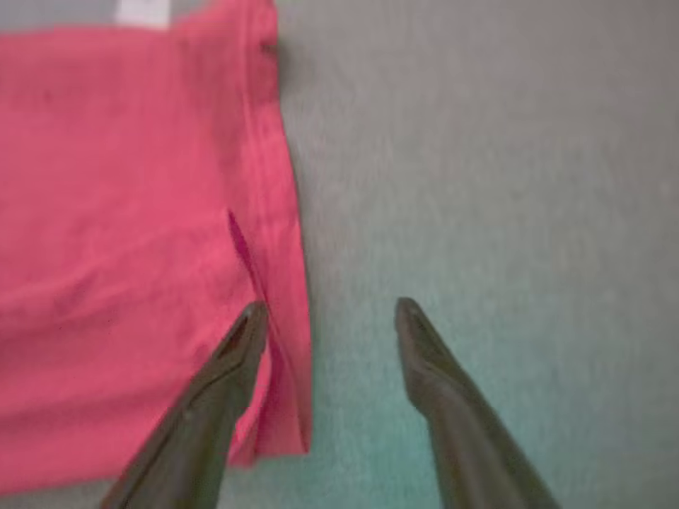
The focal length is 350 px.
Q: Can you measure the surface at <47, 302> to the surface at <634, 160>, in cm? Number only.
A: 26.4
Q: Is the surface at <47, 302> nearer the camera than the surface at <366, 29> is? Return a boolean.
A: True
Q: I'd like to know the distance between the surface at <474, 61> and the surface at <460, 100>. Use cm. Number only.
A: 3.3
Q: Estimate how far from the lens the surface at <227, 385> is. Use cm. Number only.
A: 8.0
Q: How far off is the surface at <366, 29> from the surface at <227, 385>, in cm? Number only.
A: 21.4
